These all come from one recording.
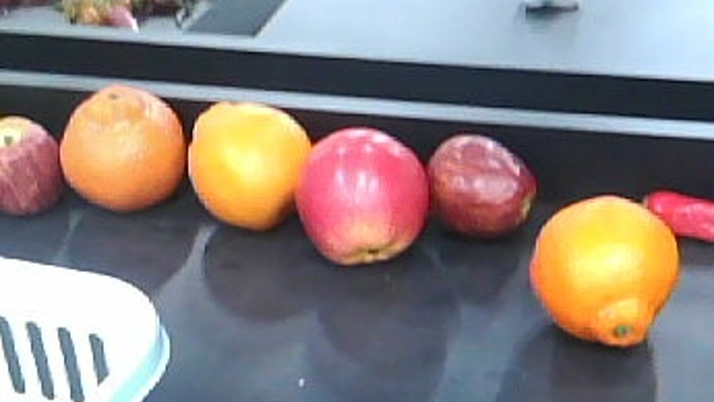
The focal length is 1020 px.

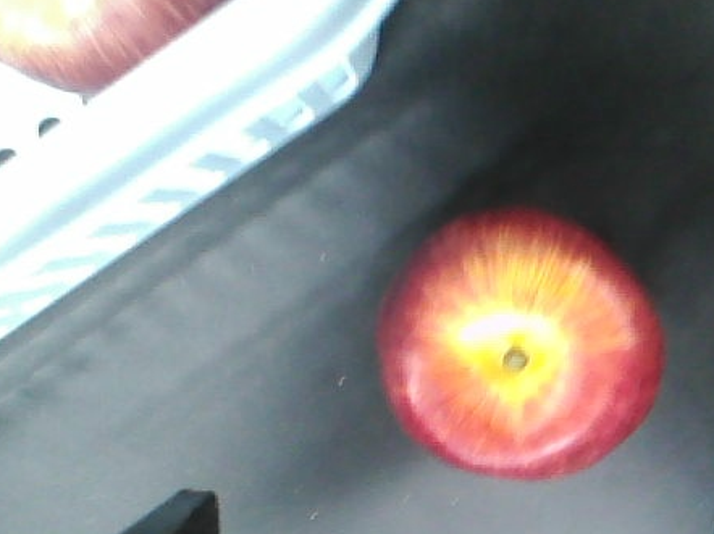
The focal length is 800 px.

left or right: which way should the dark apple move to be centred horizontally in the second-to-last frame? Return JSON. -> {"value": "left"}
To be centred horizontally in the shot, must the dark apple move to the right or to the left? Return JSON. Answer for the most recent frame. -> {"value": "left"}
